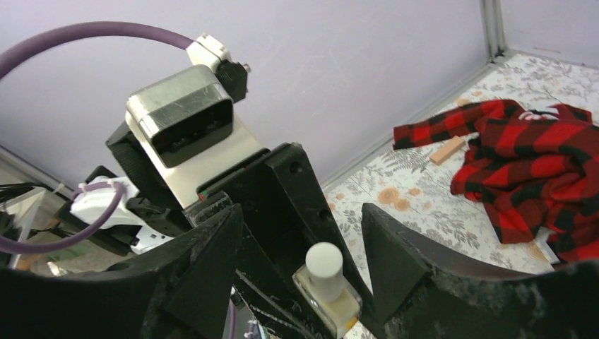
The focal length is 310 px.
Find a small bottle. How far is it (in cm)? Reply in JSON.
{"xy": [331, 296], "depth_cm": 13.6}
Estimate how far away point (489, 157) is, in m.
0.542
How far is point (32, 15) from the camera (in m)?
0.483
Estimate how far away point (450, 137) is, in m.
0.674
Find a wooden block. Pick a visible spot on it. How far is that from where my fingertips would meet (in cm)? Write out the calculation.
Where the fingertips would meet: at (300, 210), depth ≈ 14.9 cm
Wooden block: at (456, 143), depth ≈ 64.4 cm
Forward = object depth − fingertip depth = 64.4 − 14.9 = 49.5 cm
Right of the fingertips ≈ 32.8 cm
Down from the fingertips ≈ -8.2 cm
Distance = √(forward² + right² + down²) = √(49.5² + 32.8² + (-8.2)²) = 59.9 cm
